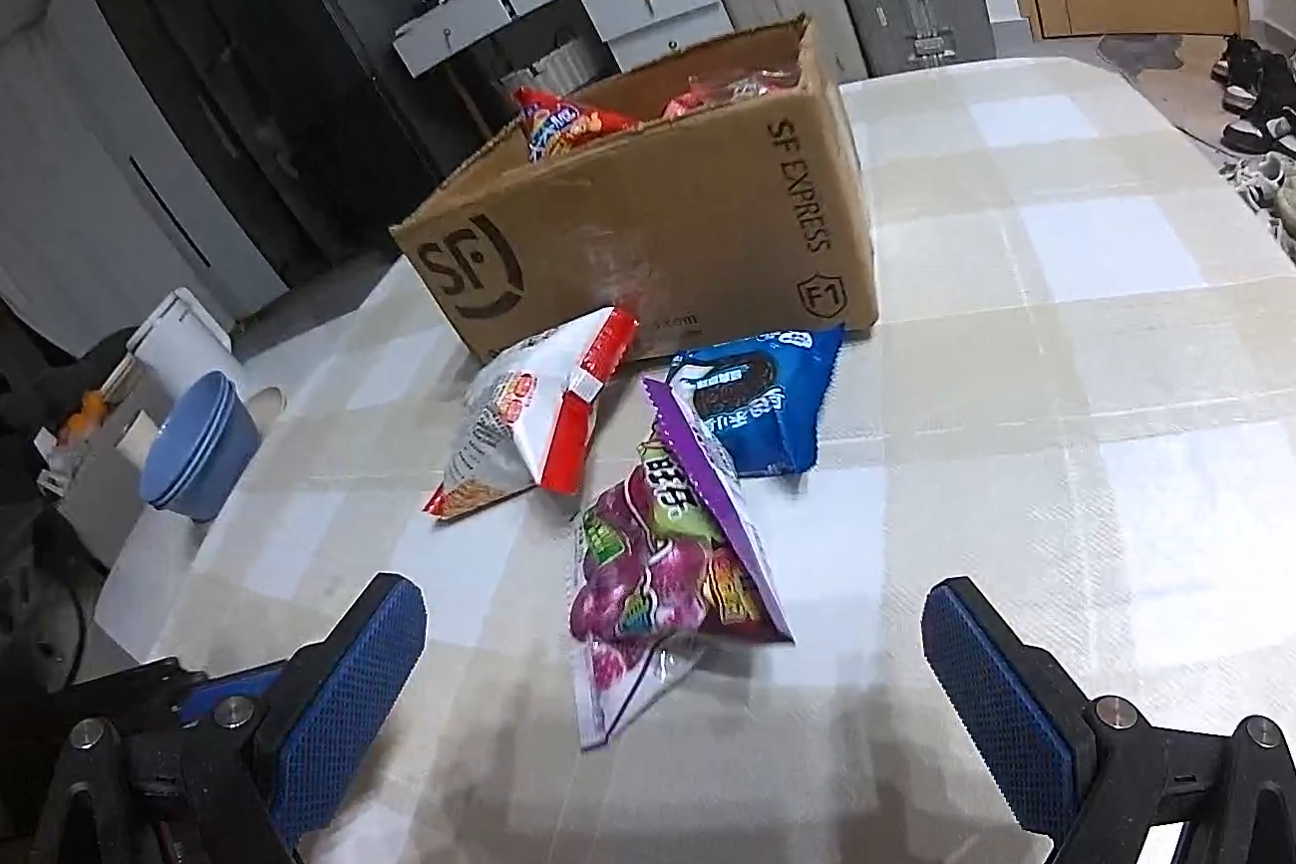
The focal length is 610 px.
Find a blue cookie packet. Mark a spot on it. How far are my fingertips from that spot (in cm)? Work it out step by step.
Where the fingertips would meet: at (675, 583), depth ~ 12.9 cm
Blue cookie packet: at (765, 402), depth ~ 22.4 cm
Ahead = object depth - fingertip depth = 22.4 - 12.9 = 9.5 cm
Right of the fingertips ~ 3.4 cm
Down from the fingertips ~ -4.1 cm
Straight-line distance = sqrt(ahead**2 + right**2 + down**2) = sqrt(9.5**2 + 3.4**2 + (-4.1)**2) = 10.9 cm
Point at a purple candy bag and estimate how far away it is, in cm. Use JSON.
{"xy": [675, 561], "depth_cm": 16.7}
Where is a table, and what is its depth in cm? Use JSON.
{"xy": [1094, 422], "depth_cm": 18.7}
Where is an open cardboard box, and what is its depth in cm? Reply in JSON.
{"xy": [665, 212], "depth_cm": 23.8}
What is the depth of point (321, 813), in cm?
6.4
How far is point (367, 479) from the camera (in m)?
0.344
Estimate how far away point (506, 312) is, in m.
0.302
